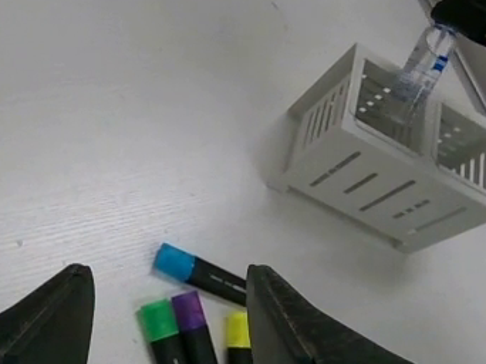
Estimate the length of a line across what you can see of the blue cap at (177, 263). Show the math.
Actual span ≈ 3.6 cm
Edges: (156, 254), (192, 270)
Apparent span = sqrt((192 - 156)^2 + (270 - 254)^2) = 39 px
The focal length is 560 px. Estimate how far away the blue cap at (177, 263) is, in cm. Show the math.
Depth = focal length * actual span / apparent span = 560 * 3.6 / 39 = 51.7 cm
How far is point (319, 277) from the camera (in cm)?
57.2
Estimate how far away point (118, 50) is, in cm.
57.5
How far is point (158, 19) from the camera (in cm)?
60.8
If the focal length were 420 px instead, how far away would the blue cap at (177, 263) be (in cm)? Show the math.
Depth = focal length * actual span / apparent span = 420 * 3.6 / 39 = 38.8 cm
